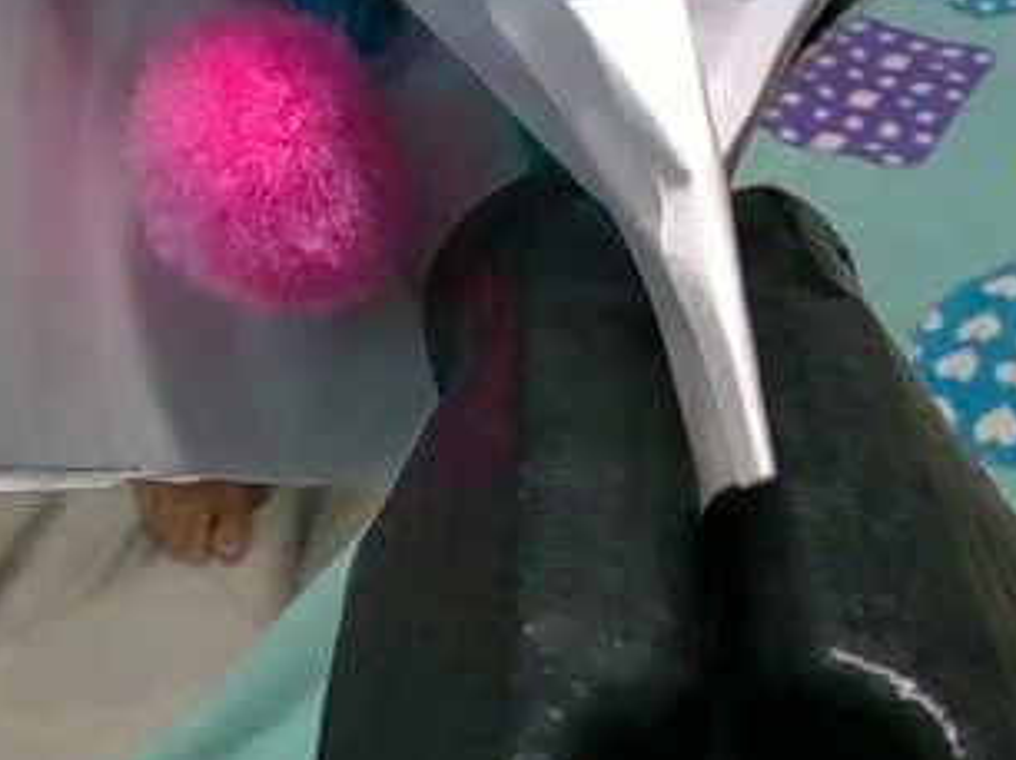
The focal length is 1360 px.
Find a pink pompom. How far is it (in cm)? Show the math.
Location: (267, 157)
Endpoints: (267, 4), (267, 310)
Size in pixels = 310 − 4 = 306 px
True size ≈ 2.3 cm
Depth = focal length × true size / size in pixels = 1360 × 2.3 / 306 = 10.2 cm
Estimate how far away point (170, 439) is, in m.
0.11
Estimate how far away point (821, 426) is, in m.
0.06
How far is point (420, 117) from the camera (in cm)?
10.3
